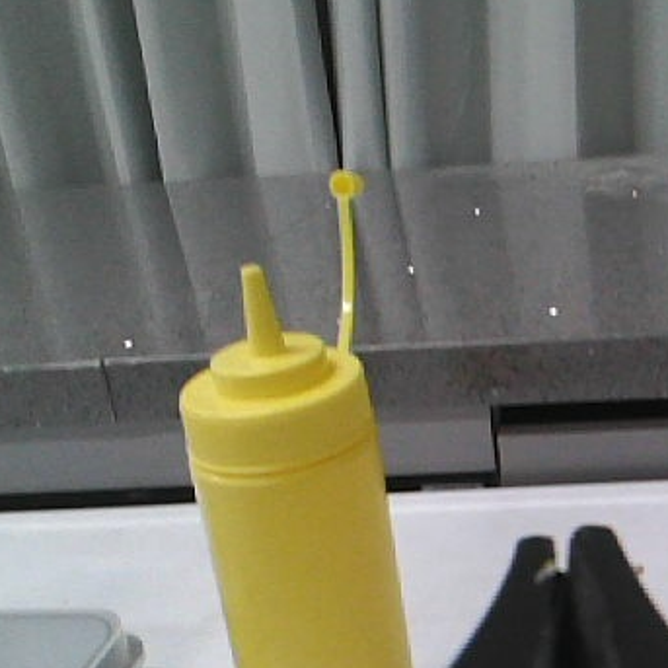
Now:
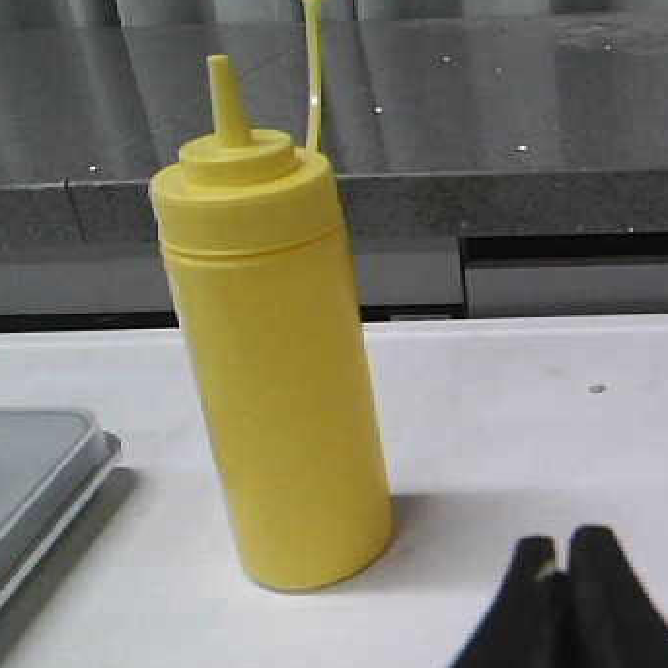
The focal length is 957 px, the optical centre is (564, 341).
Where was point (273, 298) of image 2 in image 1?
[299, 522]
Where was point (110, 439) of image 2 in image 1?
[133, 643]
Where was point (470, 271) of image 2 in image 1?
[502, 438]
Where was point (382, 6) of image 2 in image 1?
[416, 153]
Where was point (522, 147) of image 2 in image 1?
[553, 309]
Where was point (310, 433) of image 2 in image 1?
[336, 656]
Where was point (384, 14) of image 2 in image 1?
[418, 162]
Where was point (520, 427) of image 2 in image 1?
hidden
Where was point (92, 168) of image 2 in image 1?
[128, 343]
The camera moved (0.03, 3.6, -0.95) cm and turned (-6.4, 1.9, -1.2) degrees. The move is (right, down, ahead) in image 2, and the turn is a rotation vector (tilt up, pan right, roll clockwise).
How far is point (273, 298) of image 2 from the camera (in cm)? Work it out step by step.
Match in image 1: (299, 522)
Lens distortion: small
Corrected for the turn = (299, 522) rotated by (6.4, -1.9, 1.2) degrees = (266, 408)
Parallax in y = 408 - 298 = 110 px
Pixels from centre = 408 - 341 = 67 px
Depth = (focal length * move down - pixels from centre * move ahead) / parallax = (957 * 3.6 - 67 * (-0.95)) / 110 = (3445.2 - (-63.65)) / 110 = 3508.85 / 110 = 31.9 cm
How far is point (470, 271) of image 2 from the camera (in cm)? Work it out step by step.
Match in image 1: (502, 438)
Lens distortion: small
Corrected for the turn = (502, 438) rotated by (6.4, -1.9, 1.2) degrees = (470, 329)
Parallax in y = 329 - 271 = 58 px
Pixels from centre = 329 - 341 = -12 px
Depth = (focal length * move down - pixels from centre * move ahead) / parallax = (957 * 3.6 - (-12) * (-0.95)) / 58 = (3445.2 - 11.4) / 58 = 3433.8 / 58 = 59.2 cm
